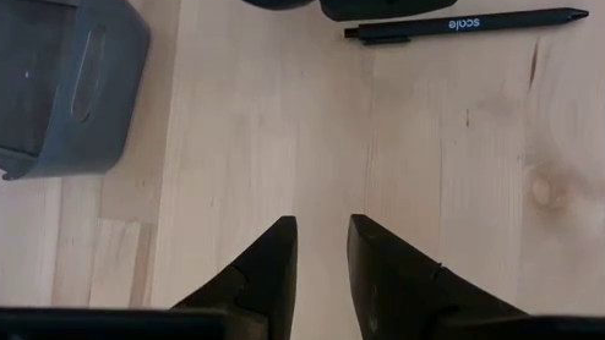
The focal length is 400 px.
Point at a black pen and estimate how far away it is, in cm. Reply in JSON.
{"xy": [392, 32], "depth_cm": 25.6}
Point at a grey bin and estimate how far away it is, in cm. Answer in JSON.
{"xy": [21, 36], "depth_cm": 31.1}
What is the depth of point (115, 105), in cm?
26.4
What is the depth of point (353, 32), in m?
0.263
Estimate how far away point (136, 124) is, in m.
0.290
